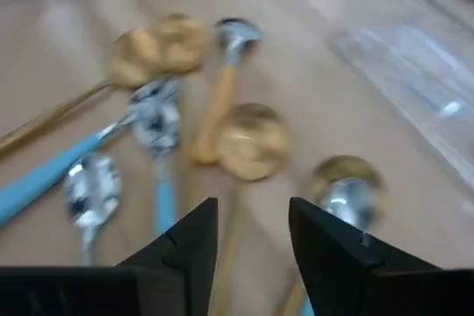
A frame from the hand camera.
Query: In the frame, are the jaws right or left of the silver-bowled spoon seen at (92, 184)?
Result: right
Query: To narrow the gripper's gap from the gold spoon seen at (140, 61), is a move to the left or to the right needed?
Result: left
Query: Can you tell me whether moving the gripper 1 inch forward would bring its fingertips beyond the silver-bowled spoon seen at (92, 184)?
Result: nope
Query: Does forward motion of 10 inches put the gripper's fingertips on the far side of the point level with the gold spoon seen at (140, 61)?
Result: yep
Query: In the camera image, is the silver-bowled spoon seen at (92, 184) up or down from the gold spoon seen at (140, 61)?
Result: down
